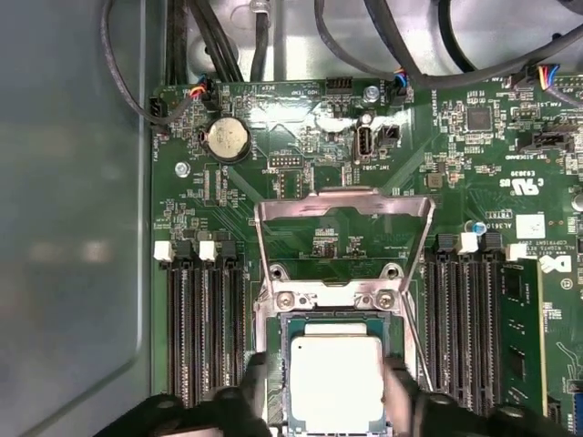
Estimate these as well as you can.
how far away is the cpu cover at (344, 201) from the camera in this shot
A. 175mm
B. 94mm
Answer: A
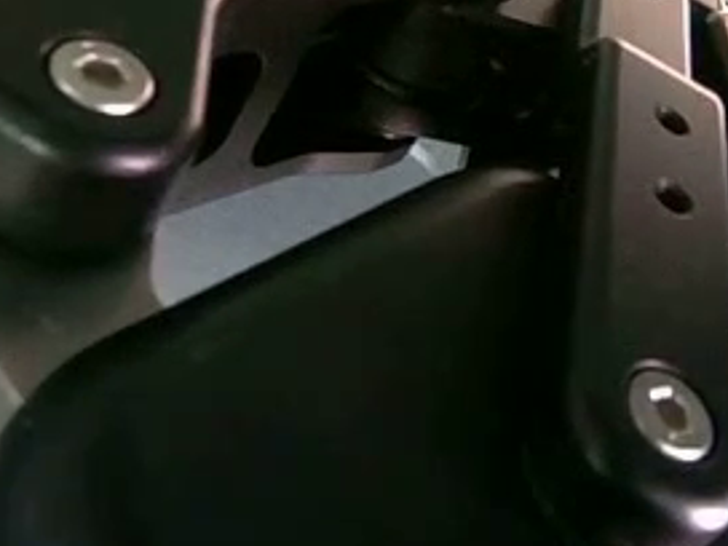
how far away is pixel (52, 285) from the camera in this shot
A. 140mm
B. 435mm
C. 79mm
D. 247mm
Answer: C
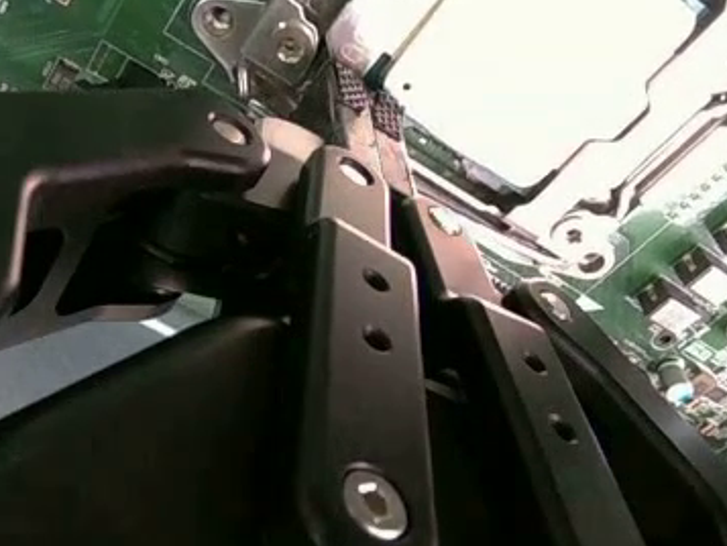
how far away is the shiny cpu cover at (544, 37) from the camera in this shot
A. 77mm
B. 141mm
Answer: B
